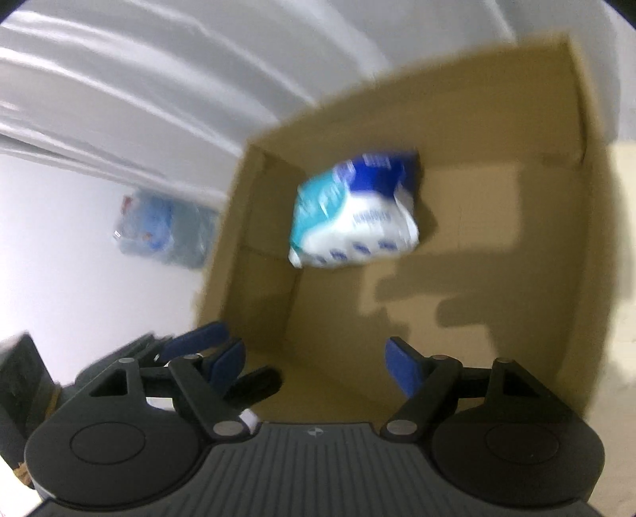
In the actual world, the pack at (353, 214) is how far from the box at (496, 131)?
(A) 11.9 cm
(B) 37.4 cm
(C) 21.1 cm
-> (A) 11.9 cm
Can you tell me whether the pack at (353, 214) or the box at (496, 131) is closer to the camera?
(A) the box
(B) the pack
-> (A) the box
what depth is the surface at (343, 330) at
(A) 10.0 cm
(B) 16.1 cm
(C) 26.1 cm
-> (C) 26.1 cm
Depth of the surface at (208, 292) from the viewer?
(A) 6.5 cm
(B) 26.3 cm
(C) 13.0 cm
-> (B) 26.3 cm
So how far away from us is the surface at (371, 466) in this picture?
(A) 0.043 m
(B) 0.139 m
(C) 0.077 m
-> (A) 0.043 m
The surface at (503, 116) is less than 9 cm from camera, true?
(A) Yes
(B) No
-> (B) No
